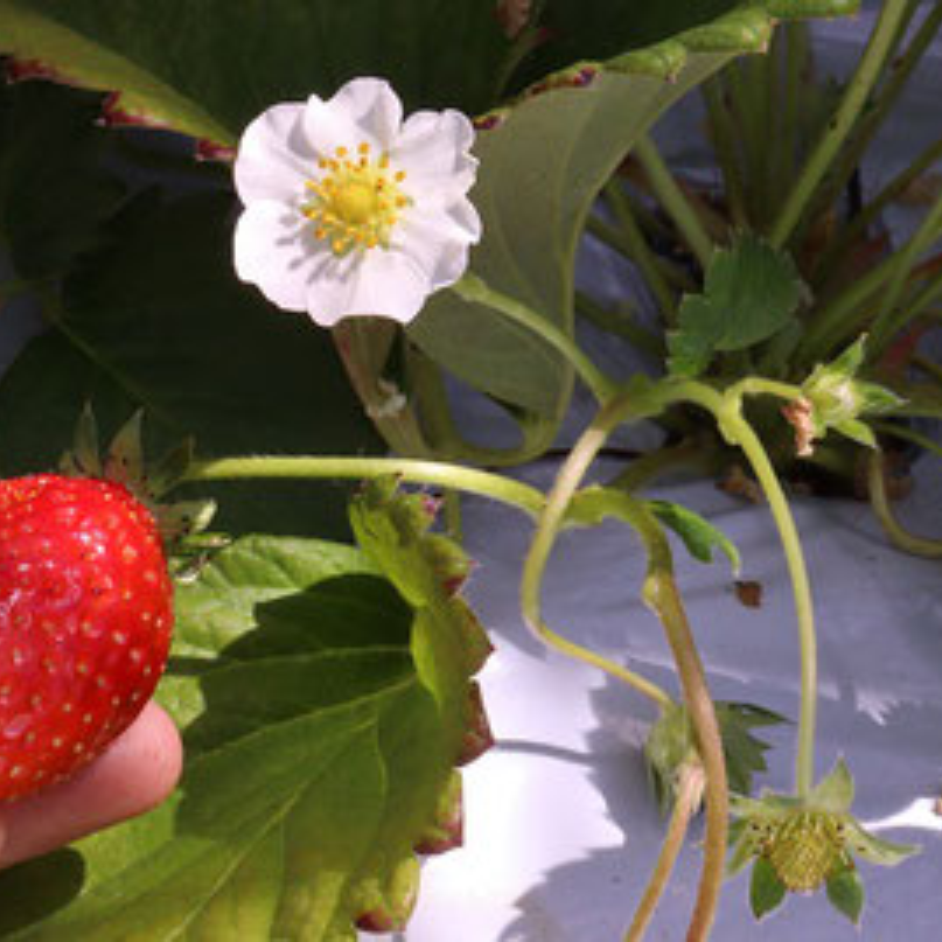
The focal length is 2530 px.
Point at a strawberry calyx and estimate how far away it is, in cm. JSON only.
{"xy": [148, 488], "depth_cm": 31.6}
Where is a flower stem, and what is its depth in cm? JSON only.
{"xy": [789, 551], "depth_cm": 30.5}
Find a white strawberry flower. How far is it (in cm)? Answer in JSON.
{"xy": [355, 204], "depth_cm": 29.5}
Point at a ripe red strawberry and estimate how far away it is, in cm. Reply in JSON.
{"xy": [19, 632], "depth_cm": 29.2}
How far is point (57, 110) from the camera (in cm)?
38.4
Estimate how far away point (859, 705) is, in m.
0.361
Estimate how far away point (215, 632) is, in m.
0.329
